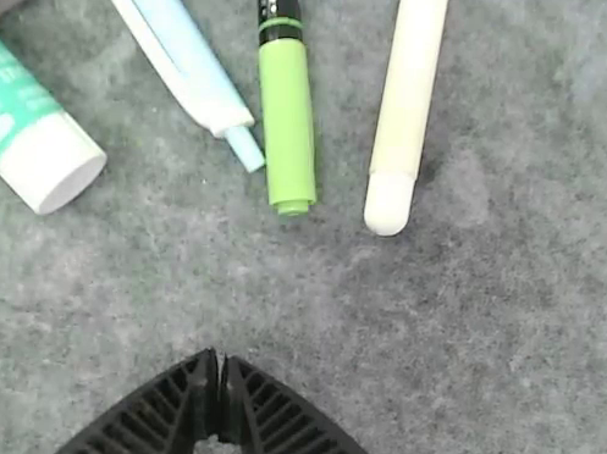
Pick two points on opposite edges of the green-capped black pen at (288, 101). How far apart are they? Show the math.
Real span ≈ 1.2 cm
Edge pixels: (261, 104), (310, 100)
Apparent span = √((310 − 261)² + (104 − 100)²) = 49 px
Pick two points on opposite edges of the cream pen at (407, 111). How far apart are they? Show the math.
Real span ≈ 1.2 cm
Edge pixels: (380, 107), (427, 115)
Apparent span = √((427 − 380)² + (115 − 107)²) = 48 px
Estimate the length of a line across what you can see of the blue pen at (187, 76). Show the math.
Real span ≈ 1.4 cm
Edge pixels: (168, 88), (217, 58)
Apparent span = √((217 − 168)² + (88 − 58)²) = 57 px
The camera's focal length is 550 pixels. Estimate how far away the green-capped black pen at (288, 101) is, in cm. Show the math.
Depth = focal length × real span / apparent span = 550 × 1.2 / 49 = 13.5 cm
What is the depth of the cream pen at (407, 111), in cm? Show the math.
Depth = focal length × real span / apparent span = 550 × 1.2 / 48 = 13.8 cm
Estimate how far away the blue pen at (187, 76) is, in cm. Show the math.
Depth = focal length × real span / apparent span = 550 × 1.4 / 57 = 13.5 cm
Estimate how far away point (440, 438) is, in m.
0.144
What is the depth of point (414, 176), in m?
0.141
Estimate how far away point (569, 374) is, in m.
0.153
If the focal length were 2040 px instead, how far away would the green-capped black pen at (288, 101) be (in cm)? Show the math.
Depth = focal length × real span / apparent span = 2040 × 1.2 / 49 = 50.0 cm
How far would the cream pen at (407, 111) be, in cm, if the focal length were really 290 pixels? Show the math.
Depth = focal length × real span / apparent span = 290 × 1.2 / 48 = 7.2 cm
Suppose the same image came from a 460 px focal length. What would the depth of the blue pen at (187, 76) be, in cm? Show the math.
Depth = focal length × real span / apparent span = 460 × 1.4 / 57 = 11.3 cm
